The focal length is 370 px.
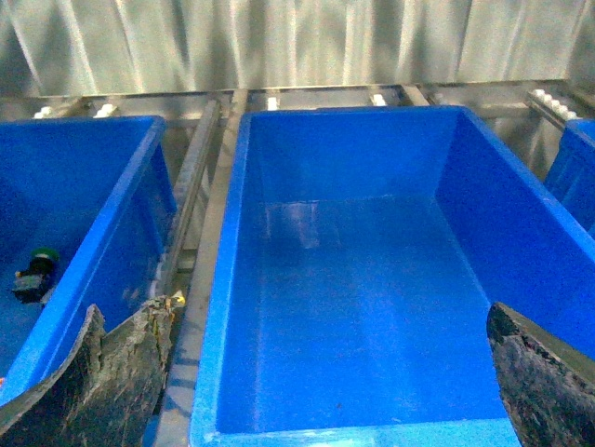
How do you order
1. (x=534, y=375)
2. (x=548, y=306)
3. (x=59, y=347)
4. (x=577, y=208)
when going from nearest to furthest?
(x=534, y=375), (x=59, y=347), (x=548, y=306), (x=577, y=208)

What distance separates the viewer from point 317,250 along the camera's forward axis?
1.987ft

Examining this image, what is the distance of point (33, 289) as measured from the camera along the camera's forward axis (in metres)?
0.512

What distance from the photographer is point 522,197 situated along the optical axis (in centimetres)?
44.7

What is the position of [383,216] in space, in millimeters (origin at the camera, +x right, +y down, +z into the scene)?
(155, -21, 670)

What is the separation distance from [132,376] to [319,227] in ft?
1.882

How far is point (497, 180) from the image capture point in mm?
505

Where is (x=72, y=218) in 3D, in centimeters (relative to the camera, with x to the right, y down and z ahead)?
(-41.7, -1.8, 67.8)

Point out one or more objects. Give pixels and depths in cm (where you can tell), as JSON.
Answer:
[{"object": "corrugated metal wall", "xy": [297, 42]}, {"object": "box", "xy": [372, 306], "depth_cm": 51.3}]

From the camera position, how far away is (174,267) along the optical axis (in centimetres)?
55.8

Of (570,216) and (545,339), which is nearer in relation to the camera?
(545,339)

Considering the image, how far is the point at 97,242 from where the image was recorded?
0.365 meters

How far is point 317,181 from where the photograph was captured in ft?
2.258

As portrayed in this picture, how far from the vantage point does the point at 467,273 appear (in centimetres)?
55.2

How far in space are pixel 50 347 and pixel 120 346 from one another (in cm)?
24.7

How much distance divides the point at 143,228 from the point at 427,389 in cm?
41.5

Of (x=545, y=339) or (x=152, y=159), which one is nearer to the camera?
(x=545, y=339)

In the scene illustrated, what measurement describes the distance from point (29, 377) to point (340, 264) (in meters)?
0.416
